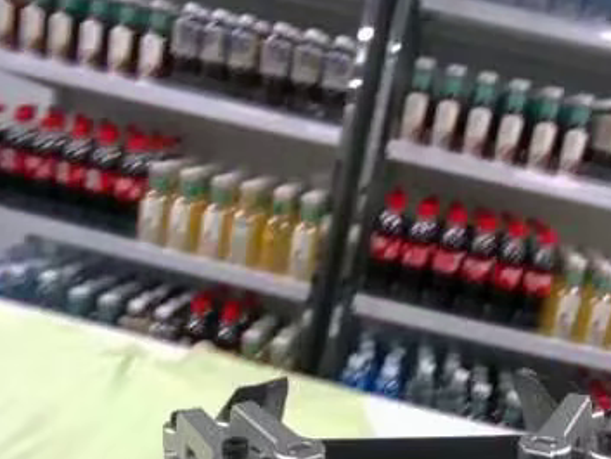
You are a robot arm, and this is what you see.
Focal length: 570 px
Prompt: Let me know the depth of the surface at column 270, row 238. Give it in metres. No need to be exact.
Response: approximately 1.4 metres

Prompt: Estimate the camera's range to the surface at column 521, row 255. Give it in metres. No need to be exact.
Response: approximately 1.2 metres

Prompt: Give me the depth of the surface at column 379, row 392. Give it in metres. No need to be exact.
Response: approximately 1.3 metres

